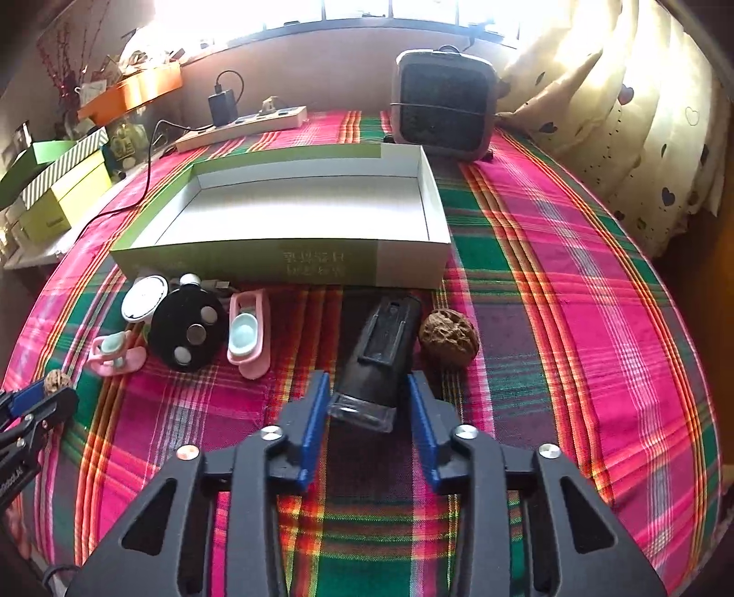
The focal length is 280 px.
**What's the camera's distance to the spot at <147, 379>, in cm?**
Approximately 13 cm.

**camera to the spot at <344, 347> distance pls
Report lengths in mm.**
Looks like 141 mm.

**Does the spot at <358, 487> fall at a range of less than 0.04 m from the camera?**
no

